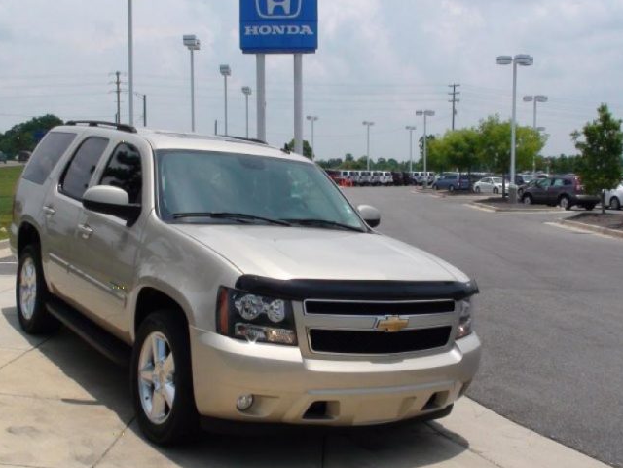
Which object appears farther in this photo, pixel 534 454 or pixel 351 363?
pixel 534 454

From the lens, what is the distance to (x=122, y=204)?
5.38 m

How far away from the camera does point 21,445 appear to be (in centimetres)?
477

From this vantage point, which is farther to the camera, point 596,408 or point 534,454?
point 596,408

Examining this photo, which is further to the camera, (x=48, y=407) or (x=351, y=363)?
(x=48, y=407)

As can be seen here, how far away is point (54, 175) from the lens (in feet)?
23.7

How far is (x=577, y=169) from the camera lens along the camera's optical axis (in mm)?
29699

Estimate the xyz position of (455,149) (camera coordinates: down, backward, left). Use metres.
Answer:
(-6.35, -61.74, -10.84)

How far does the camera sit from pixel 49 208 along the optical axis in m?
7.00

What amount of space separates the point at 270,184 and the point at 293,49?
19.5 m

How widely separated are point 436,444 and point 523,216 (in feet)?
91.6

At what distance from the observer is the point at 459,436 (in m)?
5.54

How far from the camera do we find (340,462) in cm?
485

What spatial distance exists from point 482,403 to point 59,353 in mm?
3515

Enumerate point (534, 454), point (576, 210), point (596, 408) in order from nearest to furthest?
point (534, 454) < point (596, 408) < point (576, 210)

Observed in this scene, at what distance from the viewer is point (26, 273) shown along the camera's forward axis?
24.8 feet

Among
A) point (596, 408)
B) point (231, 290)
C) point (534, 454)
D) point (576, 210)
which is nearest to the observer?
point (231, 290)

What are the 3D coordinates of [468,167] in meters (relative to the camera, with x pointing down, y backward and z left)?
(-4.96, -60.83, -11.69)

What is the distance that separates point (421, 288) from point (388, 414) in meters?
0.74

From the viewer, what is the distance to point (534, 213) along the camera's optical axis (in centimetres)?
3540

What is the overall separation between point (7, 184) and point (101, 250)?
130 ft

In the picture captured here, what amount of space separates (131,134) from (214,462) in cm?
272

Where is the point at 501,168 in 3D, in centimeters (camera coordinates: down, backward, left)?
(-388, -4829, -1123)
